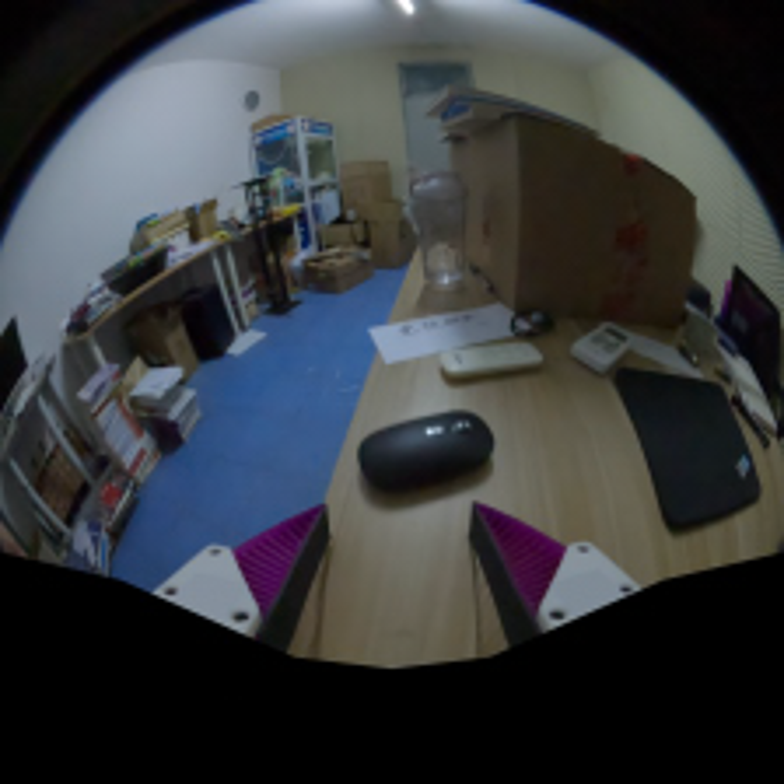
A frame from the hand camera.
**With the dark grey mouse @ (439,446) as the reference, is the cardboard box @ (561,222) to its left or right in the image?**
right

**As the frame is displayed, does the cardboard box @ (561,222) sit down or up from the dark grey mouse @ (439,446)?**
up

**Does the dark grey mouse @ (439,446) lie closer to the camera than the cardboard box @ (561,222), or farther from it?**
closer

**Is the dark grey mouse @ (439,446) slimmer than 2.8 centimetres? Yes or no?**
no

